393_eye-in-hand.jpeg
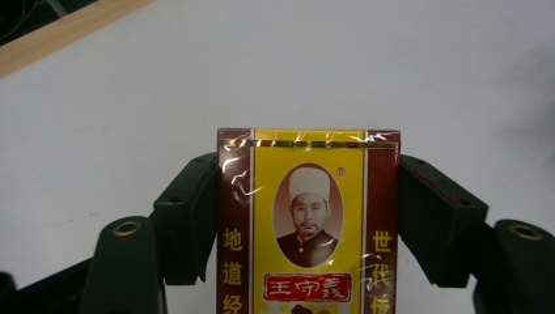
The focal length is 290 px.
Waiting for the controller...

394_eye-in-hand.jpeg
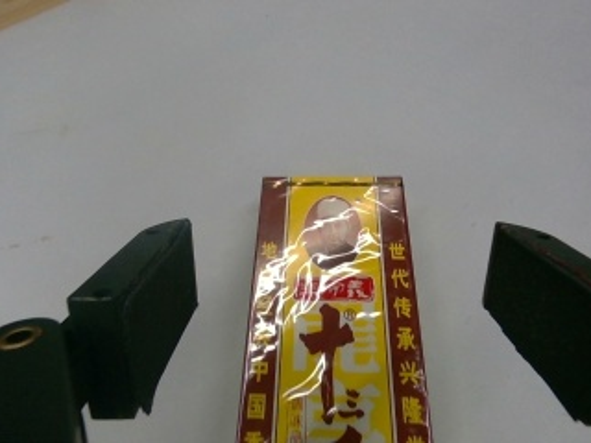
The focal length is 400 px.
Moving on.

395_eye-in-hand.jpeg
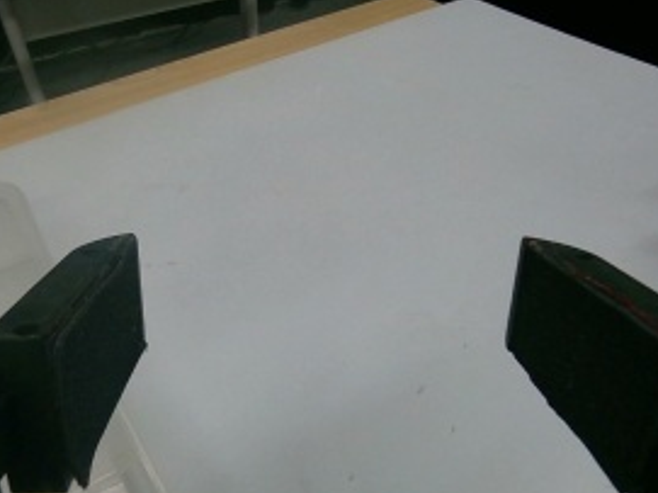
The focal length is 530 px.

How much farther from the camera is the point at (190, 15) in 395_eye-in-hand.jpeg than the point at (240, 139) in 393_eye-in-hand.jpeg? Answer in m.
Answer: 1.713 m.
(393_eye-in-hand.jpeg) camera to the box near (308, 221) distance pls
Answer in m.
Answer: Approximately 0.082 m.
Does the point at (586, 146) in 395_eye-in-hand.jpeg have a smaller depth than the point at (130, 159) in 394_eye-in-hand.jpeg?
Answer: No.
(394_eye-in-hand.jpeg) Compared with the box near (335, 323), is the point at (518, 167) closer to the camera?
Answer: No.
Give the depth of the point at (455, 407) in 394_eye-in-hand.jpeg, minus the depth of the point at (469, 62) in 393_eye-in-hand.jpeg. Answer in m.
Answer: -0.086 m.
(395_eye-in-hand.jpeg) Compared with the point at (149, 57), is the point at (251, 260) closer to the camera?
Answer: Yes.
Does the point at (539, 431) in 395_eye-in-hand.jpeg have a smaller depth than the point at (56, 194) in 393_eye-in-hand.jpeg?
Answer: No.
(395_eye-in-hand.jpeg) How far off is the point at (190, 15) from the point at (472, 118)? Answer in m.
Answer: Approximately 1.662 m.
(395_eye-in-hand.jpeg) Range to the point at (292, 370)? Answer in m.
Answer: Approximately 0.257 m.
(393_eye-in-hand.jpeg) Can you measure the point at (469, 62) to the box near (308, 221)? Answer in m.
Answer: Approximately 0.226 m.
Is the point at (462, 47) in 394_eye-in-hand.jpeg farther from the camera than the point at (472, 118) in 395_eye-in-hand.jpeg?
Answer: No.
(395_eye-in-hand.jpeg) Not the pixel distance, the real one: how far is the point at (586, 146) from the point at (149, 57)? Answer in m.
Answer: Approximately 1.645 m.
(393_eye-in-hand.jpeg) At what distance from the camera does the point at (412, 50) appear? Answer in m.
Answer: Approximately 0.238 m.
